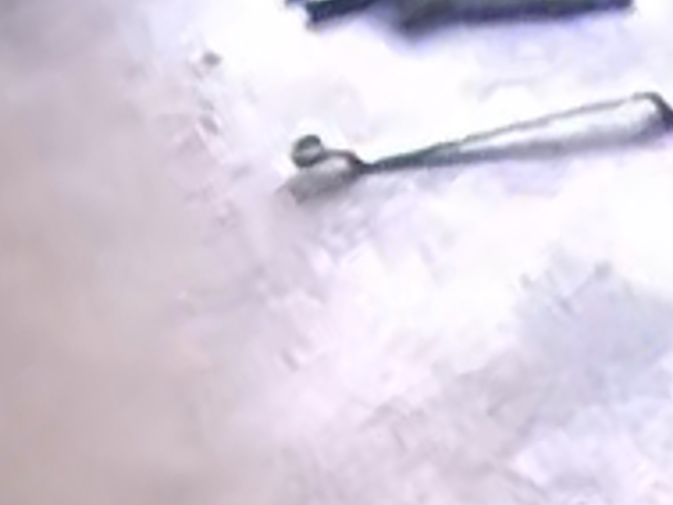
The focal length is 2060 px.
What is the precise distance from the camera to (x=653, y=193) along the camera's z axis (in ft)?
3.022

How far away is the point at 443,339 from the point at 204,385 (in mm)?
100

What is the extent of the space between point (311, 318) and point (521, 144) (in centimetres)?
15.1

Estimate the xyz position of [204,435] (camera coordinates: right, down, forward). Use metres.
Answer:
(-0.052, 0.072, 0.806)

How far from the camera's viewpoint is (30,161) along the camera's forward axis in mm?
966

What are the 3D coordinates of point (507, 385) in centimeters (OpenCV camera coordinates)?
(6.8, 5.4, 82.4)

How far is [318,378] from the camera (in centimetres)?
83.1

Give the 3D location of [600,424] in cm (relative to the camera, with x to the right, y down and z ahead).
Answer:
(10.3, 6.8, 80.6)

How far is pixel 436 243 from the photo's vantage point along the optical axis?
0.898 meters

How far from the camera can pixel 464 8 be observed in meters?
1.025

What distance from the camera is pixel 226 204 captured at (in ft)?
3.048

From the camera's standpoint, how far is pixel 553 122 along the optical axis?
0.965m

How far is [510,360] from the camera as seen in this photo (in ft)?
2.741

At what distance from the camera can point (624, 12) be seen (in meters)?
1.025

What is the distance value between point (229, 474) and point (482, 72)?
28.6 cm

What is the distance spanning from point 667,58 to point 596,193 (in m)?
0.109
